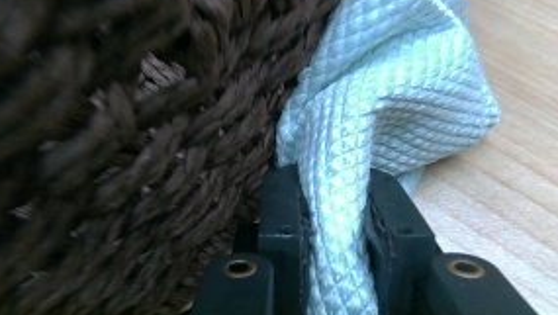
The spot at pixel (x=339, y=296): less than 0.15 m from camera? yes
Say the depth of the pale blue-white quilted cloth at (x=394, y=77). 0.088 m
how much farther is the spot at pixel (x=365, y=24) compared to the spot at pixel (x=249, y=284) 0.023 m
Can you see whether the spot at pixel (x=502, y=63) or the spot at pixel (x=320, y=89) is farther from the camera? the spot at pixel (x=502, y=63)
